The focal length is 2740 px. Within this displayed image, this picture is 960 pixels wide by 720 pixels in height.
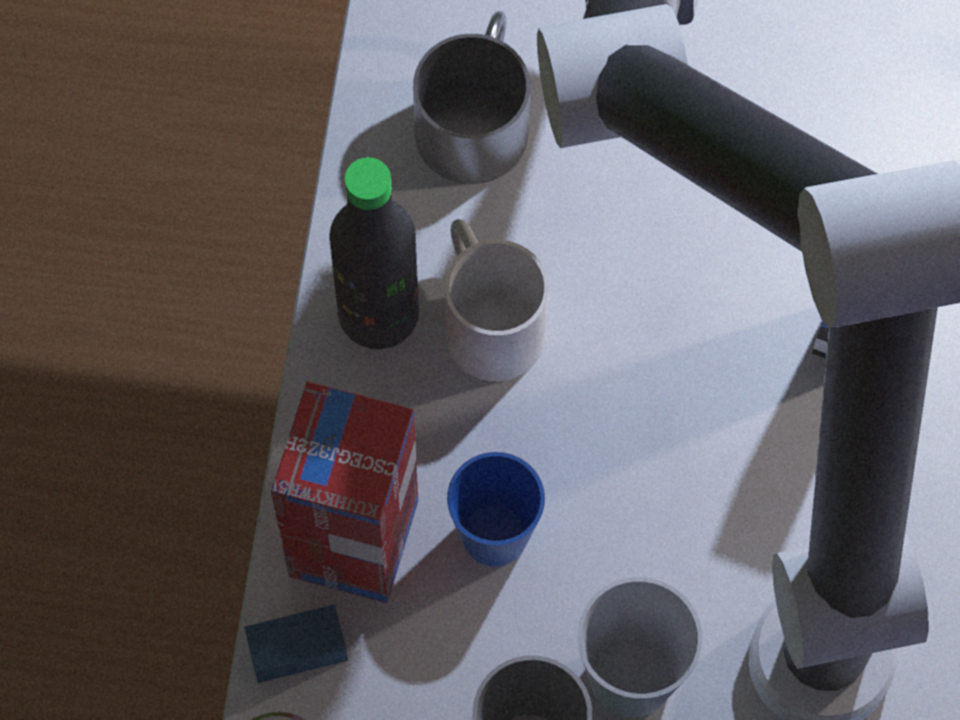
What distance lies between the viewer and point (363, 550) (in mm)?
1833

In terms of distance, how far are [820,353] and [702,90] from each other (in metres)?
0.434

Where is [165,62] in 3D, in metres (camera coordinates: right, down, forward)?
(-0.355, -0.336, 3.098)

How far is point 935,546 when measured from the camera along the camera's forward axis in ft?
6.420

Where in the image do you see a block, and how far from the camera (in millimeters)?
[296, 643], 1897 millimeters

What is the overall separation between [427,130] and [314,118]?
1082mm

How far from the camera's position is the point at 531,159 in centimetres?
206.6

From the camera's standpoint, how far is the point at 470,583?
1.945 m

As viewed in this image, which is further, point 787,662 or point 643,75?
point 787,662

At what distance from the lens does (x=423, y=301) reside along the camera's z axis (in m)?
2.024

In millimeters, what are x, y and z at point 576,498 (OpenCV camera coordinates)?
(69, 99, 1969)

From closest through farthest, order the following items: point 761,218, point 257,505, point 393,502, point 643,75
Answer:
point 761,218 → point 643,75 → point 393,502 → point 257,505

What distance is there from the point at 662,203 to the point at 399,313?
0.760ft

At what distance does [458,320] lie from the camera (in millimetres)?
1923

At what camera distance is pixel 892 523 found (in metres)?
1.658

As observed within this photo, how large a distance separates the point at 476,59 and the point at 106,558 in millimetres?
1019

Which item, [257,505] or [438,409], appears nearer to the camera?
[438,409]

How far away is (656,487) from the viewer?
197.2 centimetres
